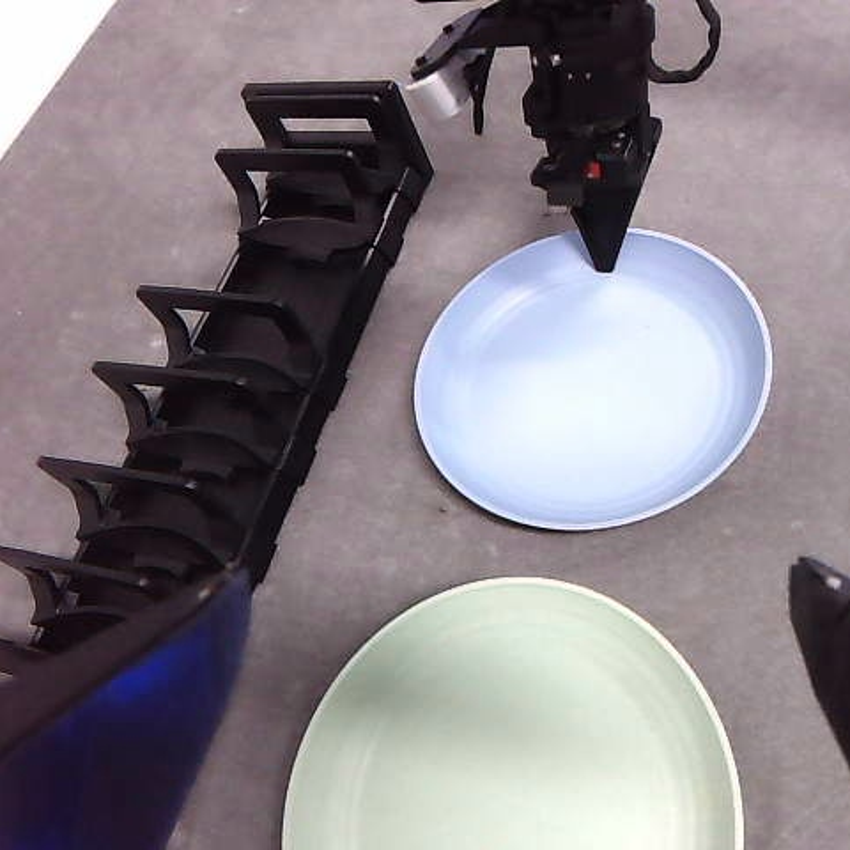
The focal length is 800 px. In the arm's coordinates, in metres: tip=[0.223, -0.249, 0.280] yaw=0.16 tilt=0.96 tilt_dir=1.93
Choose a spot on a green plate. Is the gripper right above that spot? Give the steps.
Green plate: at (509, 728)
Going straight down, the gripper lands at: (690, 810)
Error right in the image ~ -0.080 m
Error up in the image ~ 0.037 m
Image right, in the arm's axes = (cos(yaw), sin(yaw)) = (cos(0.16), sin(0.16)) = (0.987, 0.159)
Image up, in the arm's axes = (-sin(yaw), cos(yaw)) = (-0.159, 0.987)
Move = error right * image right + error up * image up = -0.080 * (0.987, 0.159) + 0.037 * (-0.159, 0.987) = (-0.085, 0.024) m
Goal = tip + move = (0.223, -0.249) + (-0.085, 0.024) = (0.138, -0.225) m
Length of the move = sqrt((-0.085)**2 + 0.024**2) = 0.088 m
Lined up (within 0.02 m)? 0.088 >= 0.02, so no
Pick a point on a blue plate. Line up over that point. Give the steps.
Blue plate: at (588, 379)
Going straight down, the gripper lands at: (690, 810)
Error right in the image ~ -0.030 m
Error up in the image ~ 0.227 m
Image right, in the arm's axes = (cos(yaw), sin(yaw)) = (cos(0.16), sin(0.16)) = (0.987, 0.159)
Image up, in the arm's axes = (-sin(yaw), cos(yaw)) = (-0.159, 0.987)
Move = error right * image right + error up * image up = -0.030 * (0.987, 0.159) + 0.227 * (-0.159, 0.987) = (-0.066, 0.219) m
Goal = tip + move = (0.223, -0.249) + (-0.066, 0.219) = (0.157, -0.030) m
Length of the move = sqrt((-0.066)**2 + 0.219**2) = 0.229 m
Already lined up (within 0.02 m)? 0.229 >= 0.02, so no
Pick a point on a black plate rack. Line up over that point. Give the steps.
Black plate rack: at (243, 353)
Going straight down, the gripper lands at: (690, 810)
Error right in the image ~ -0.246 m
Error up in the image ~ 0.270 m
Image right, in the arm's axes = (cos(yaw), sin(yaw)) = (cos(0.16), sin(0.16)) = (0.987, 0.159)
Image up, in the arm's axes = (-sin(yaw), cos(yaw)) = (-0.159, 0.987)
Move = error right * image right + error up * image up = -0.246 * (0.987, 0.159) + 0.270 * (-0.159, 0.987) = (-0.286, 0.227) m
Goal = tip + move = (0.223, -0.249) + (-0.286, 0.227) = (-0.063, -0.022) m
Length of the move = sqrt((-0.286)**2 + 0.227**2) = 0.365 m
Already lined up (within 0.02 m)? 0.365 >= 0.02, so no
